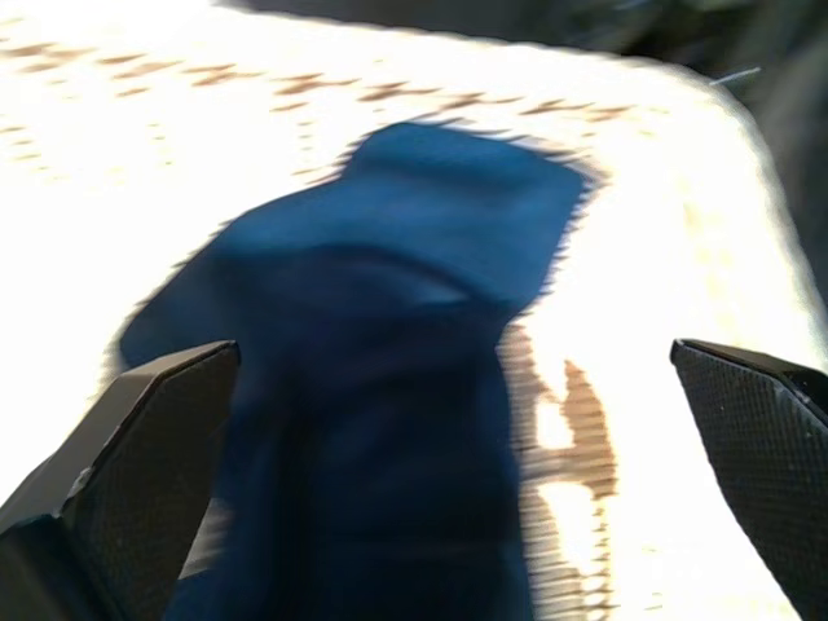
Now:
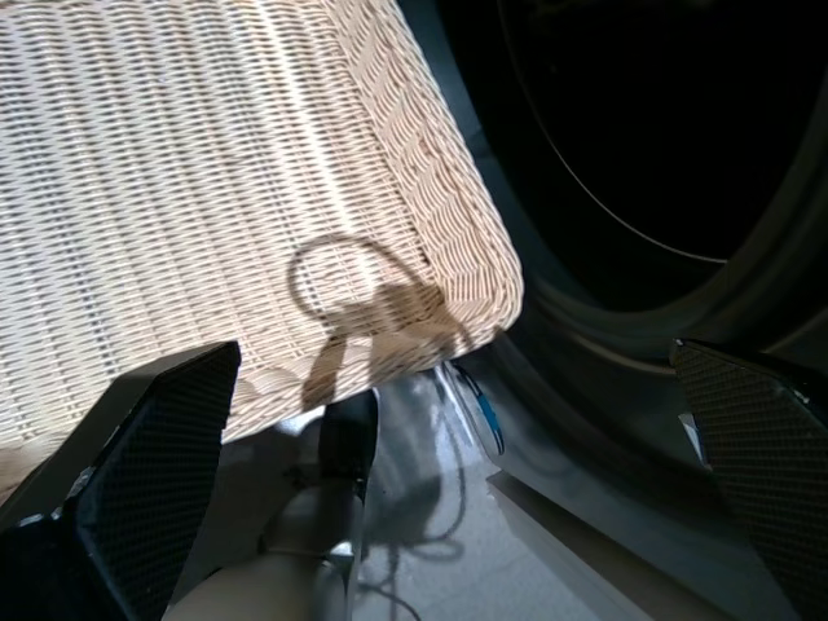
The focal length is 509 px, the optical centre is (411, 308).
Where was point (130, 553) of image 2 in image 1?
on the gripper
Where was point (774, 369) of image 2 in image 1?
on the gripper
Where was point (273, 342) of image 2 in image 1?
out of view
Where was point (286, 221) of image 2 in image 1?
out of view
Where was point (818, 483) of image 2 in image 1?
on the gripper
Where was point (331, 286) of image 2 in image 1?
out of view
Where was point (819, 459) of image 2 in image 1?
on the gripper
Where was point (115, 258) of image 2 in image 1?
out of view
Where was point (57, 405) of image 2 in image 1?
out of view
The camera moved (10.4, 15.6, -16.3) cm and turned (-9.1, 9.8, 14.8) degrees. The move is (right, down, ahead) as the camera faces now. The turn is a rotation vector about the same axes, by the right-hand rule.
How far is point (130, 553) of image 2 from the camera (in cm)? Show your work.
Match in image 1: it moves with the camera, so can't triangulate
Depth by eye ≈ 6.6 cm
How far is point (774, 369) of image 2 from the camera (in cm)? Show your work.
Match in image 1: it moves with the camera, so can't triangulate
Depth by eye ≈ 7.9 cm
